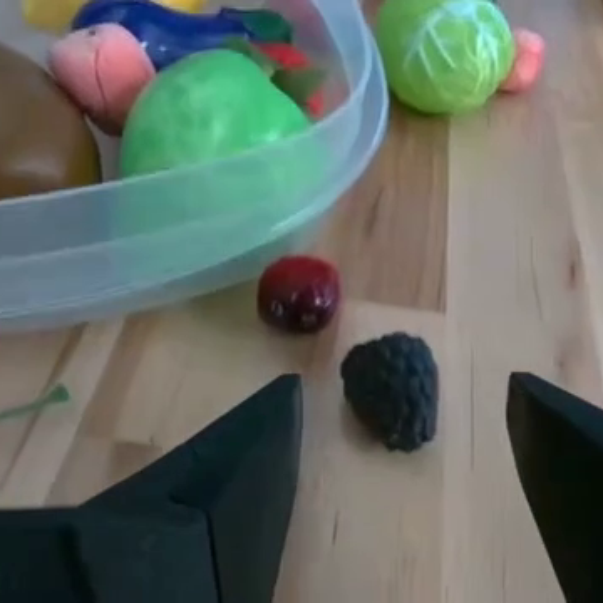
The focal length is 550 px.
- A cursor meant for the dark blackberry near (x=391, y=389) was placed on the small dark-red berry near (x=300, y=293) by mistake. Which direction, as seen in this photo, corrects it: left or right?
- right
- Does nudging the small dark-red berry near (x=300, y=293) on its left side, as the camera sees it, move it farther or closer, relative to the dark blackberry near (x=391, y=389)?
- closer
